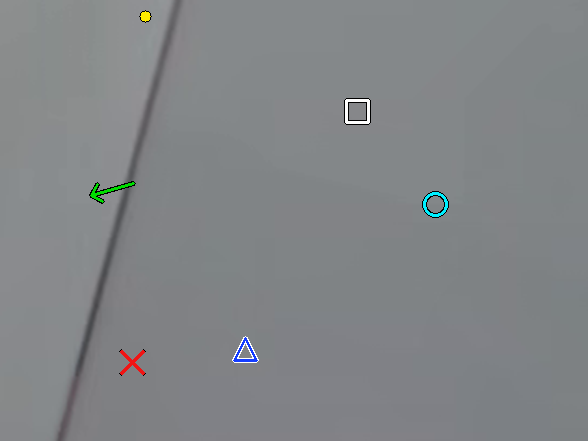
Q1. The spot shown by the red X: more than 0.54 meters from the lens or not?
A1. Yes.

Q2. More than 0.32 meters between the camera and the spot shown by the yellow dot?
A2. Yes.

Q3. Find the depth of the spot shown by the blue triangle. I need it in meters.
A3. 0.760 meters.

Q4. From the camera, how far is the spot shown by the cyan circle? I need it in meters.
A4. 0.736 meters.

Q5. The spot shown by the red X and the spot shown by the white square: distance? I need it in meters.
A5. 0.195 meters.

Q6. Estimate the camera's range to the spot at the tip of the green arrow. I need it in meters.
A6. 0.740 meters.

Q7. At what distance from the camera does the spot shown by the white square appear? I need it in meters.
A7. 0.741 meters.

